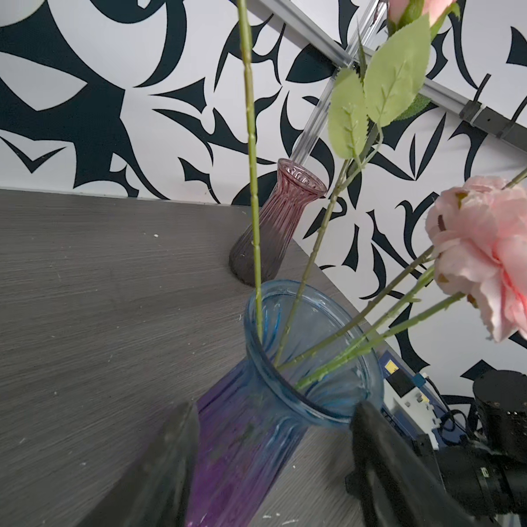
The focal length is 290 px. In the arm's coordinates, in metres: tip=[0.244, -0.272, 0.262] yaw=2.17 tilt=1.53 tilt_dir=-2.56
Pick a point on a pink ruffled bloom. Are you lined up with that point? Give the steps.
Pink ruffled bloom: pixel (510, 265)
Where the gripper would land if lowered vertically: below the image
Gap right in the image ≈ 0.084 m
Gap up in the image ≈ 0.054 m
Image right, in the arm's axes = (cos(yaw), sin(yaw)) = (cos(2.17), sin(2.17)) = (-0.564, 0.826)
Image up, in the arm's axes = (-sin(yaw), cos(yaw)) = (-0.826, -0.564)
Move = gap right * image right + gap up * image up = 0.084 * (-0.564, 0.826) + 0.054 * (-0.826, -0.564) = (-0.092, 0.039) m
Goal = tip + move = (0.244, -0.272) + (-0.092, 0.039) = (0.152, -0.233) m
Length of the move = sqrt((-0.092)^2 + 0.039^2) = 0.100 m
Lined up (within 0.02 m)? 0.100 >= 0.02, so no
